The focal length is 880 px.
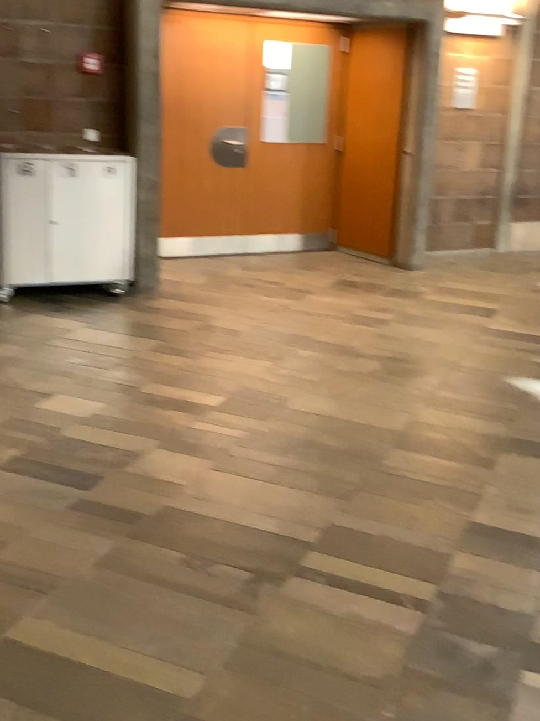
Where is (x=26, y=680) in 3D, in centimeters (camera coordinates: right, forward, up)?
(-63, 239, -82)

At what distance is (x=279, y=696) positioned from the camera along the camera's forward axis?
92.8 inches

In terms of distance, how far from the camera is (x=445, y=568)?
298 cm

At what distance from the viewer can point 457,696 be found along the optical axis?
238 centimetres

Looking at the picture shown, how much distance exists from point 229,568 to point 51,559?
0.58 metres

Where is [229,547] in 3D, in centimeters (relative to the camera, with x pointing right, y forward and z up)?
(-13, 306, -63)

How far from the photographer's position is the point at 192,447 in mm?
3842

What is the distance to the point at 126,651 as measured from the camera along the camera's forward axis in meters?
2.51

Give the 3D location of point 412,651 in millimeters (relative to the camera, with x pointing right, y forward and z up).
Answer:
(404, 2563, -820)

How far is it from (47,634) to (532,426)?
2.52 m

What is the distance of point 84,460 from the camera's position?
12.1 ft

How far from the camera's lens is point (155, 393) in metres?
4.46

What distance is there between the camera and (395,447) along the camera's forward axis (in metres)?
3.92

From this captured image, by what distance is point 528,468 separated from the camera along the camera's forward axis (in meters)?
3.75
